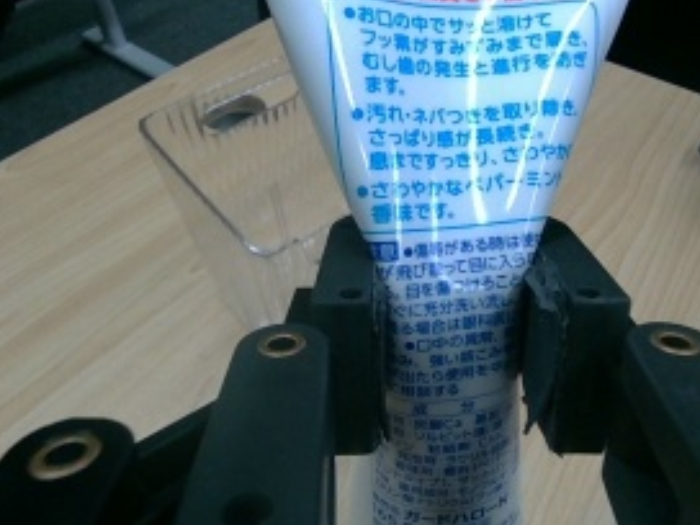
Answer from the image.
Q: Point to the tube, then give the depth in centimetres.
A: (456,150), 9 centimeters
